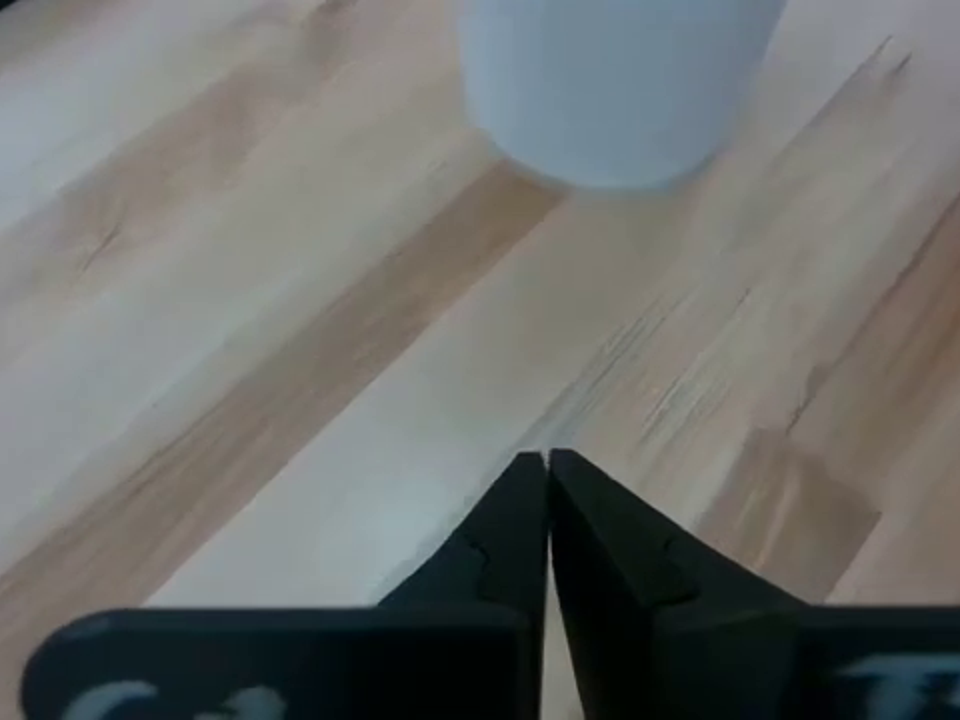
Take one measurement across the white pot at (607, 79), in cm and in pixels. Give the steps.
Real span ≈ 8.7 cm
Edge pixels: (467, 94), (745, 94)
Span in pixels = 745 − 467 = 278 px
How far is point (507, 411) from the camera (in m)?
0.187
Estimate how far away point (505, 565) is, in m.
0.066
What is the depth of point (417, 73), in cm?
23.9
